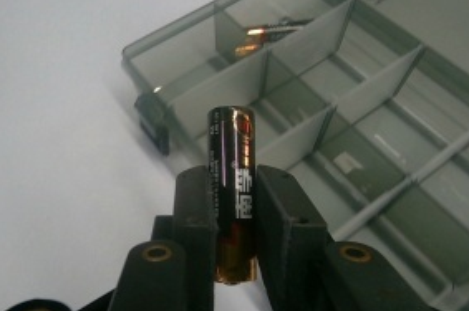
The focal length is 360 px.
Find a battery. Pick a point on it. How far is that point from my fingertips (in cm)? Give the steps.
Where the fingertips would meet: at (226, 202), depth ≈ 11.2 cm
Battery: at (231, 119), depth ≈ 9.8 cm
Forward = object depth - fingertip depth = 9.8 - 11.2 = -1.4 cm
Right of the fingertips ≈ 0.0 cm
Down from the fingertips ≈ -2.3 cm
Straight-line distance = √(forward² + right² + down²) = √((-1.4)² + 0.0² + (-2.3)²) = 2.7 cm
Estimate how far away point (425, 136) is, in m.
0.21
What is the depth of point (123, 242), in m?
0.19
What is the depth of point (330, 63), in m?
0.24
